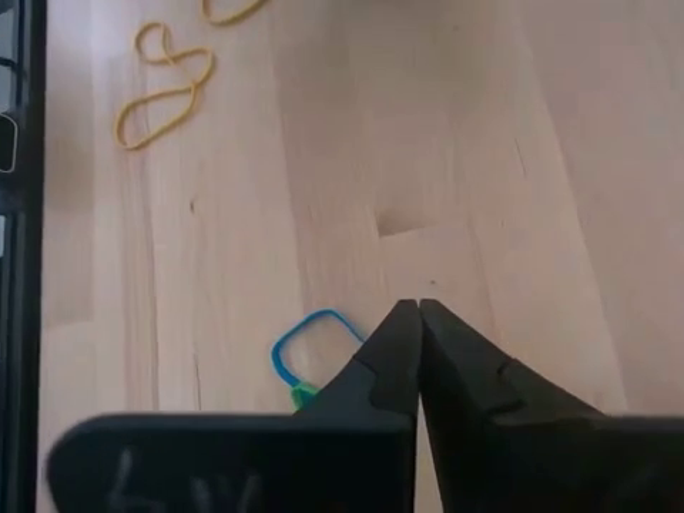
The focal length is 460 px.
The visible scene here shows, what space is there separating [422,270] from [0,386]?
0.276 m

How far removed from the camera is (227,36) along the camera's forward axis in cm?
29.7

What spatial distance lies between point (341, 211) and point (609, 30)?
15.7 cm

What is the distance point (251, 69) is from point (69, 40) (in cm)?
16.7

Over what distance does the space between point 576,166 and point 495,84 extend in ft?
0.192

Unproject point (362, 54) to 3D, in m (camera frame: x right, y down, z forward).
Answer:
(0.012, -0.113, 0.259)

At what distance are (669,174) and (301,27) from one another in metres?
0.213

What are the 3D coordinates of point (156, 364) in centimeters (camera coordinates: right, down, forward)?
(-10.4, 6.0, 26.6)

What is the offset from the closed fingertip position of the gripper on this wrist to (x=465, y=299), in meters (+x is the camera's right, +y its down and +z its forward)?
(0.040, 0.002, 0.104)

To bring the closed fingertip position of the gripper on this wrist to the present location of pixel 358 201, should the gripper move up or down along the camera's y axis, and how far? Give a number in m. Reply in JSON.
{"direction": "up", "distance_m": 0.047}

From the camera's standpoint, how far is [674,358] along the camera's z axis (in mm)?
178

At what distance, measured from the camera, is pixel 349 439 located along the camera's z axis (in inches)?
1.36

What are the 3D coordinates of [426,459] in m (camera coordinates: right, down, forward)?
(0.038, 0.091, 0.204)

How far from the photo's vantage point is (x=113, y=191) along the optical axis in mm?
305

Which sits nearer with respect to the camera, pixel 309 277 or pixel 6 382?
pixel 309 277

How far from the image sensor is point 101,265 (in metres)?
0.295

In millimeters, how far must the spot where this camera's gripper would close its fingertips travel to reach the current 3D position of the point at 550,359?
116

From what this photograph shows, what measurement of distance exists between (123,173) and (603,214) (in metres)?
0.280

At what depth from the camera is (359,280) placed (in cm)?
23.3

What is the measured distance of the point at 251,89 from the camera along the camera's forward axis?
0.282 m

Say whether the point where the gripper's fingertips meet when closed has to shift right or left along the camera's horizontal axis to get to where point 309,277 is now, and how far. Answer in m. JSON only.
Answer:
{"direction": "left", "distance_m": 0.034}

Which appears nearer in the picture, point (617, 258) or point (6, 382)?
point (617, 258)

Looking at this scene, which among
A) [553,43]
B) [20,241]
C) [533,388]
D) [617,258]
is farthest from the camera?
[20,241]

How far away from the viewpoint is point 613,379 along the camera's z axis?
184 millimetres

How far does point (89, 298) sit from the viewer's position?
29.4 centimetres

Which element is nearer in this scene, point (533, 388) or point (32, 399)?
point (533, 388)

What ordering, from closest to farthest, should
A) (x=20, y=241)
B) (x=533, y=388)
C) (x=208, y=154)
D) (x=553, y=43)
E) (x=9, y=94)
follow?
(x=533, y=388) < (x=553, y=43) < (x=208, y=154) < (x=20, y=241) < (x=9, y=94)
